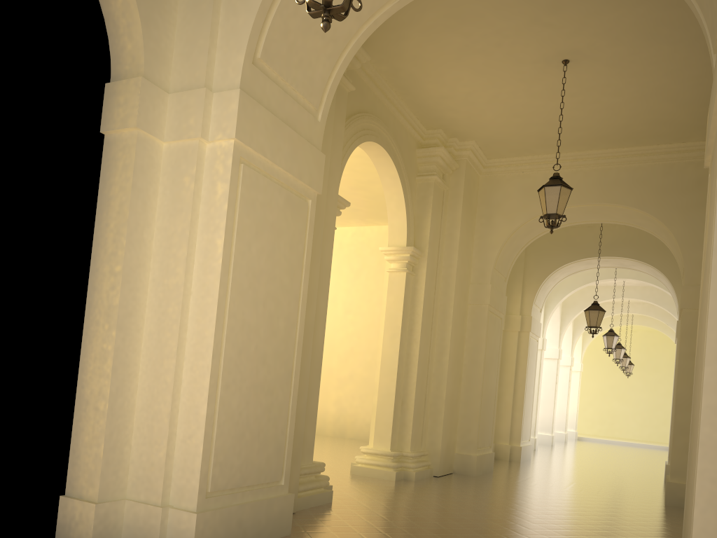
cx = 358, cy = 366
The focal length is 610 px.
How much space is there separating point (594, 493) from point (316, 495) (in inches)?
249

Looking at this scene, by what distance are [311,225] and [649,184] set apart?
8.17m

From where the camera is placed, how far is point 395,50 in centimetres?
907

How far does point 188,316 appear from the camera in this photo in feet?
17.3

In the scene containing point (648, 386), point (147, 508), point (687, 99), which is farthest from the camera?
point (648, 386)

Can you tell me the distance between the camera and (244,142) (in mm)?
5284

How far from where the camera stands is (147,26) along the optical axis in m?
5.19

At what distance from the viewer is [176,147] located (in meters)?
5.37

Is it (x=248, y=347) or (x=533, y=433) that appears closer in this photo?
(x=248, y=347)

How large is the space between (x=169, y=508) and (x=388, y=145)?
7.48 meters

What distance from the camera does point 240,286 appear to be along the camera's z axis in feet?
17.8

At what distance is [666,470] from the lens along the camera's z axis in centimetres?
1507

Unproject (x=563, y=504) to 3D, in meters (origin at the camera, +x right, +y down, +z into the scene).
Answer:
(3.37, 2.25, 10.08)

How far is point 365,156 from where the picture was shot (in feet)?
44.5

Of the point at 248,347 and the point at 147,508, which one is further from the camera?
the point at 248,347

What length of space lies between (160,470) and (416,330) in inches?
281

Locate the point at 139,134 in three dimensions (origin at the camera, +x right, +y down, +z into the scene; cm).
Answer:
(-185, -197, 519)

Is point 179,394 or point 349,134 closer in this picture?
point 179,394

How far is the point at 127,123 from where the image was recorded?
516 cm

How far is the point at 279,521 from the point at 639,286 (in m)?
21.9

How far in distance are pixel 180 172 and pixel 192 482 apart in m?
2.66

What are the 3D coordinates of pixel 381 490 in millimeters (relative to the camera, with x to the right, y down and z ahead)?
(362, 1961, 9768)

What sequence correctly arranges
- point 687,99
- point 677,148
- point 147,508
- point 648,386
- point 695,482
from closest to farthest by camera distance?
point 695,482
point 147,508
point 687,99
point 677,148
point 648,386
